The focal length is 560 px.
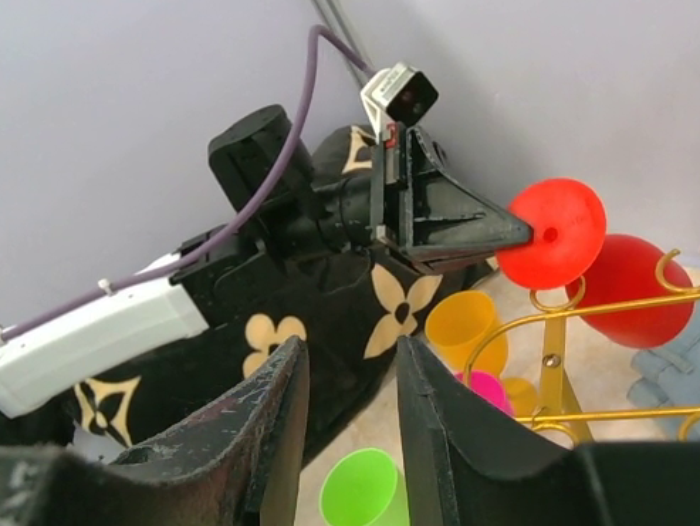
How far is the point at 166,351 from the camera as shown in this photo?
2.476ft

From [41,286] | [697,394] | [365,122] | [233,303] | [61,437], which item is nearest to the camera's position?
[233,303]

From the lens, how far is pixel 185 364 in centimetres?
75.2

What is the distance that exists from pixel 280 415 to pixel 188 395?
701mm

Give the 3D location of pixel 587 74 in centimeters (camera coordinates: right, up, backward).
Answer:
(28.6, 22.7, -65.9)

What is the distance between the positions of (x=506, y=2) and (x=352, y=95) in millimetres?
367

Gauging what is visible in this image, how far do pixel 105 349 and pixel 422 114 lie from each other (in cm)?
31.5

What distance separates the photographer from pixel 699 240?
0.70 meters

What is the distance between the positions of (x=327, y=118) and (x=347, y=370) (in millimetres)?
442

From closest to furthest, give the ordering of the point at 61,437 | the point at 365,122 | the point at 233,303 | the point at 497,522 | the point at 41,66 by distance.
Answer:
1. the point at 497,522
2. the point at 233,303
3. the point at 61,437
4. the point at 41,66
5. the point at 365,122

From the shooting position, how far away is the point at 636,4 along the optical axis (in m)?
0.56

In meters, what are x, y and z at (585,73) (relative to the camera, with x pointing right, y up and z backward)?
(0.285, 0.229, -0.661)

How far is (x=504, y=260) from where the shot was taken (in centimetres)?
36.2

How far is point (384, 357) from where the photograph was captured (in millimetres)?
831

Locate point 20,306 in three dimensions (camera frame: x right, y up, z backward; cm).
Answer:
(-46.5, -6.1, -79.6)

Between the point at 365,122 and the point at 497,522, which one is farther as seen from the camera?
the point at 365,122

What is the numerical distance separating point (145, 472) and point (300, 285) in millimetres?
717

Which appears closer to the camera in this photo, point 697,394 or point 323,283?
point 697,394

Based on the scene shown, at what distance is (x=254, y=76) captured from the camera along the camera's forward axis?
89.2cm

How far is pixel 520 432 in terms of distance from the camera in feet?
0.27

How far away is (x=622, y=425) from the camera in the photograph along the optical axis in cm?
60.5

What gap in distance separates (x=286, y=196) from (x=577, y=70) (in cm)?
44.7
